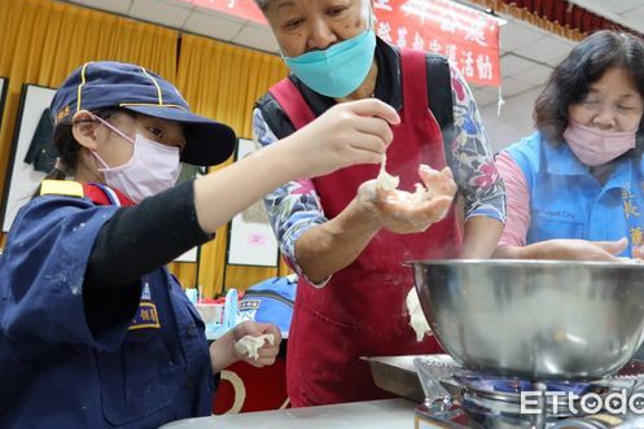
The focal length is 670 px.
<question>For the log: distance between the pink face mask at pixel (143, 167) and the blue face mask at pixel (336, 65)? Round it. Spell it out.</question>
<answer>thirty-two centimetres</answer>
